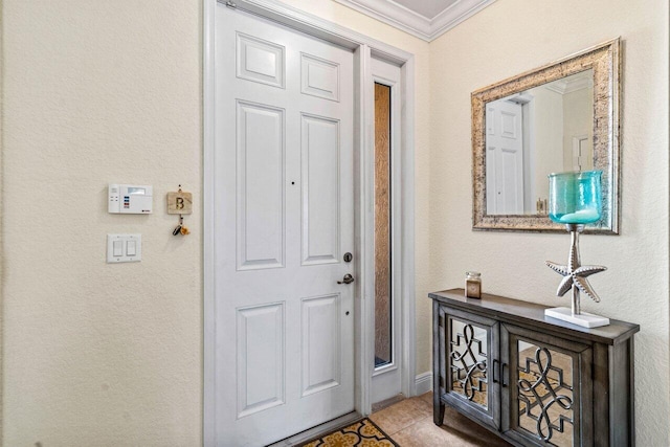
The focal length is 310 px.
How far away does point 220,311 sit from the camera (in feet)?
4.98

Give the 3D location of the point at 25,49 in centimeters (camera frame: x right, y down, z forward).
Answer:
(-111, -62, 111)

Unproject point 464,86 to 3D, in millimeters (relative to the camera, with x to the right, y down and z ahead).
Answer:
(829, -880, 1987)

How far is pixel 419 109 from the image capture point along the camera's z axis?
85.4 inches

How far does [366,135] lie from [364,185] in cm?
31

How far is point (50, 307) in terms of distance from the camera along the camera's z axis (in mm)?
1152

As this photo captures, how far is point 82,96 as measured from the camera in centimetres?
120

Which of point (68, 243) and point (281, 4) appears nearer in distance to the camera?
point (68, 243)

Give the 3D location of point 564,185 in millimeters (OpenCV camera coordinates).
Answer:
(1001, -164, 1350)

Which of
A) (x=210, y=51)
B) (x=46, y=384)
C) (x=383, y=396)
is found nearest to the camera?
(x=46, y=384)

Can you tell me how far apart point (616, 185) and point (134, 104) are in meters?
2.05

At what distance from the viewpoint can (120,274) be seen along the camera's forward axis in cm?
126

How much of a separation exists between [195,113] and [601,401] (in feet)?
6.67

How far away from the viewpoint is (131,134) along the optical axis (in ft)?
4.21

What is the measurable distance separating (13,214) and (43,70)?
1.75 ft

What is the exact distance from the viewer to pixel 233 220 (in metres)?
1.55

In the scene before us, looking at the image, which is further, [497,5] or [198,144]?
[497,5]

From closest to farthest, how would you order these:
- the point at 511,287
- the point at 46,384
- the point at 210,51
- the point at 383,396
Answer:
the point at 46,384 → the point at 210,51 → the point at 511,287 → the point at 383,396

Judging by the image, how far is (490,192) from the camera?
1847 millimetres

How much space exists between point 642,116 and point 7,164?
241 centimetres

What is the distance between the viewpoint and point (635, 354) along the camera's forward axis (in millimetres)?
1283

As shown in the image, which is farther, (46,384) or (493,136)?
(493,136)

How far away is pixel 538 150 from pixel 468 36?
90 cm
